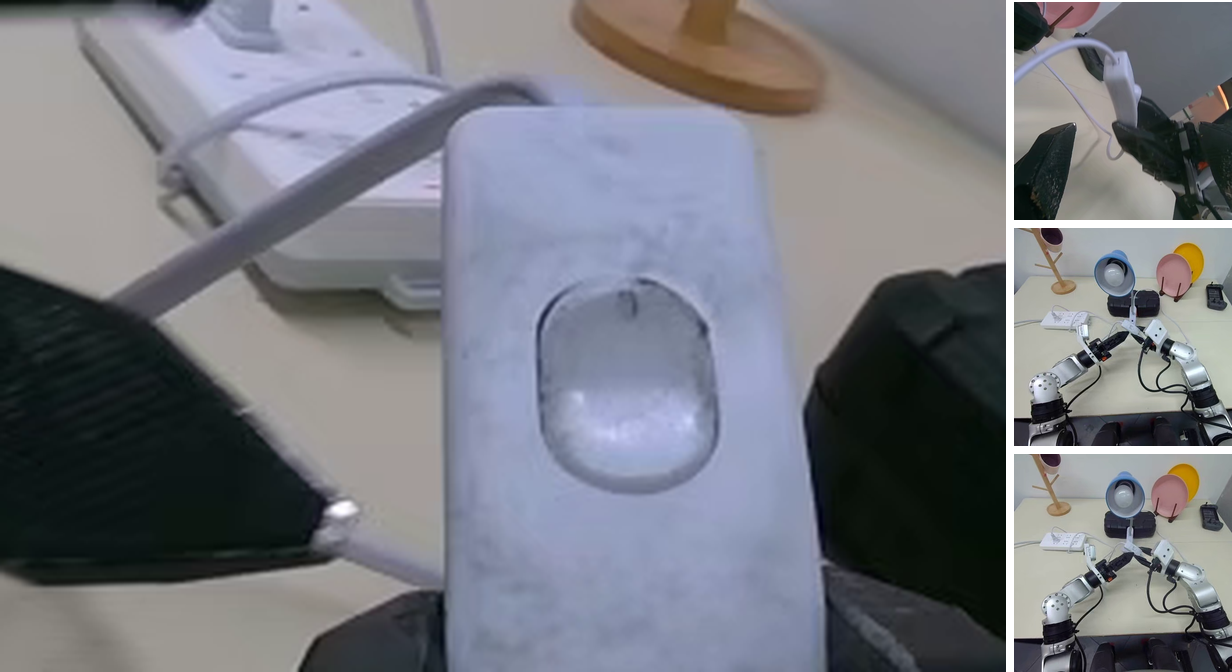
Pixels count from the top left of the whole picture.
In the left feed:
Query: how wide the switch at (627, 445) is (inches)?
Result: 0.5 in
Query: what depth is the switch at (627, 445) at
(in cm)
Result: 9.3 cm
